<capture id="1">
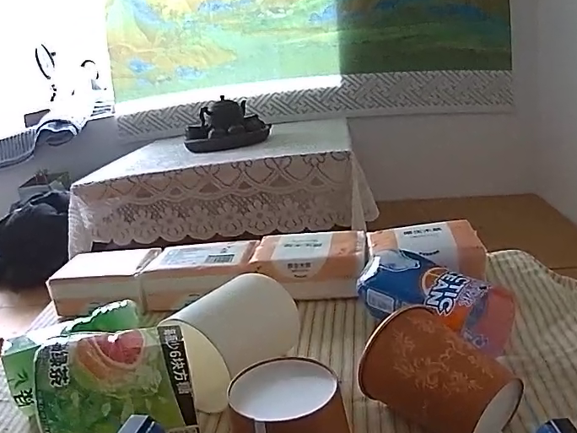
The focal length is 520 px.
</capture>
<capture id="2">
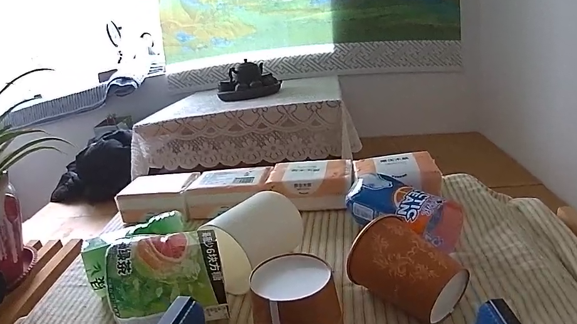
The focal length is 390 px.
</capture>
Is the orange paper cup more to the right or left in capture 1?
right
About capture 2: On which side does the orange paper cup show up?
right
